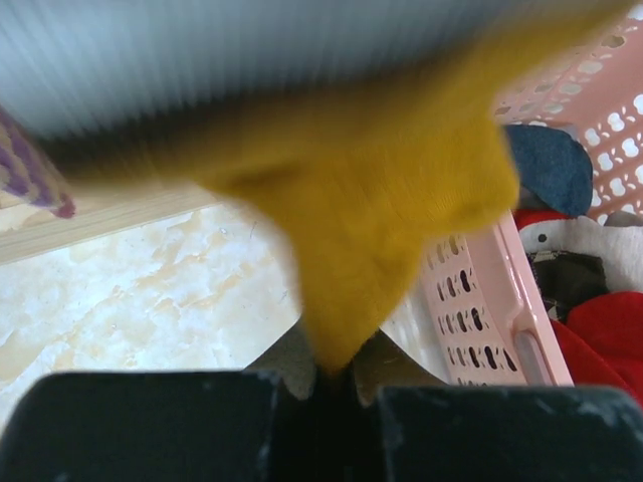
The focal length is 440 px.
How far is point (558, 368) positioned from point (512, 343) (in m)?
0.021

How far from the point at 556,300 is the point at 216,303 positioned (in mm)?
242

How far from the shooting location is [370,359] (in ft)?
0.277

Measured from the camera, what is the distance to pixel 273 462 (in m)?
0.033

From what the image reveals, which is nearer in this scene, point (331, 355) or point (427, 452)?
point (427, 452)

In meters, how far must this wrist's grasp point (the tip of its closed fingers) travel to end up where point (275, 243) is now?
0.196

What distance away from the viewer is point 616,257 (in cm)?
27.8

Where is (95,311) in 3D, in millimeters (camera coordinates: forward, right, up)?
(313, -160, -50)

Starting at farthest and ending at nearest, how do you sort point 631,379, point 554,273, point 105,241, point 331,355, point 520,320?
point 105,241 > point 554,273 > point 631,379 > point 520,320 > point 331,355

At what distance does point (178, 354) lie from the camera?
31.1 centimetres

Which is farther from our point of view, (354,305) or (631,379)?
(631,379)

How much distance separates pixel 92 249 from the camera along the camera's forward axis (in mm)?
324

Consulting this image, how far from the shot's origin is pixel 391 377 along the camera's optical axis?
0.075 m

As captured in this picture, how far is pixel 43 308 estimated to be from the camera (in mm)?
310

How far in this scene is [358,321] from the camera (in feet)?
0.343

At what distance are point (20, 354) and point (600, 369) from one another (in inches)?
14.38

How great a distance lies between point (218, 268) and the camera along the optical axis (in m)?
0.330

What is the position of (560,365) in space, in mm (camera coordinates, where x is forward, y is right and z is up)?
(165, 93, -48)

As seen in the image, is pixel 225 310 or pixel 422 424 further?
pixel 225 310

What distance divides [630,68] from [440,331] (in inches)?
8.78

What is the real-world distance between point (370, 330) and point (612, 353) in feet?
0.794

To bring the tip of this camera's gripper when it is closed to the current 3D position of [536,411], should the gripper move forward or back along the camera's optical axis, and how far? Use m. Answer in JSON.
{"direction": "back", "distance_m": 0.118}

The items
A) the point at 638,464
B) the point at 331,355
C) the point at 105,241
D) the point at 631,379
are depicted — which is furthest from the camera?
the point at 105,241

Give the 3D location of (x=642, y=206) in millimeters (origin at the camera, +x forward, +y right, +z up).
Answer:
(308, 237, 26)

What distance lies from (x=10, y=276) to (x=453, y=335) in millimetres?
312

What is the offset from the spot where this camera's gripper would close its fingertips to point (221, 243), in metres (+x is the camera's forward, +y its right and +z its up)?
(0.186, -0.082, 0.017)

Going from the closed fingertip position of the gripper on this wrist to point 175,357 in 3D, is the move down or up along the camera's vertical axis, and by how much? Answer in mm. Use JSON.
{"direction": "down", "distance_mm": 64}
